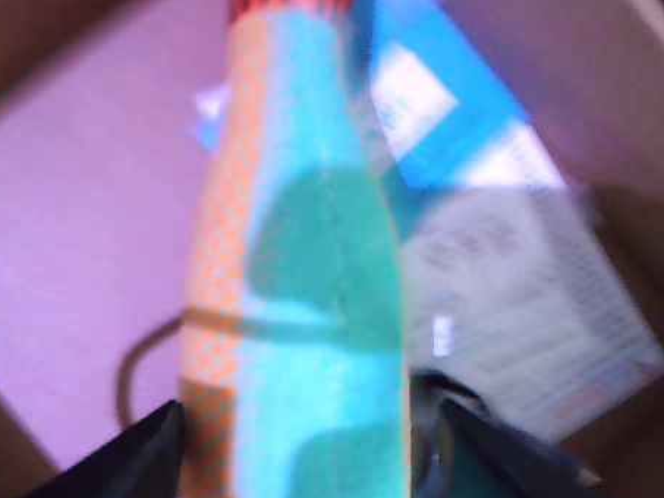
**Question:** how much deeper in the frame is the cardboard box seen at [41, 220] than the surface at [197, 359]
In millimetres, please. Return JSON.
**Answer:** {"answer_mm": 58}

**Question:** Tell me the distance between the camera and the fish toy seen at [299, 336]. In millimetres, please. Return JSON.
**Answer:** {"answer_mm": 126}

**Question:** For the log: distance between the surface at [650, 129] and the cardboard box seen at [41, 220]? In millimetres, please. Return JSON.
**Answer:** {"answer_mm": 167}

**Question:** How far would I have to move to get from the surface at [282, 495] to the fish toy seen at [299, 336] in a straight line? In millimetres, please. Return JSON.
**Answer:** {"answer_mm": 29}

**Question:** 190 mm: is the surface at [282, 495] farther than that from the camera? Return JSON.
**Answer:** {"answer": false}

